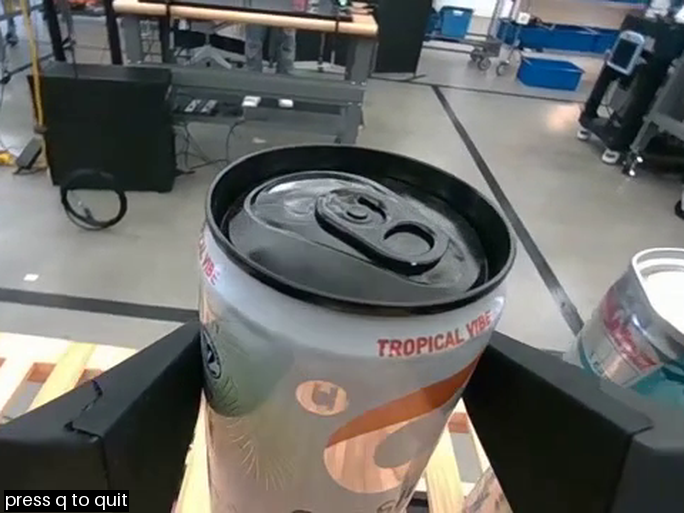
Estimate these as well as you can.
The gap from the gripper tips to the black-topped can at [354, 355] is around 4 centimetres.
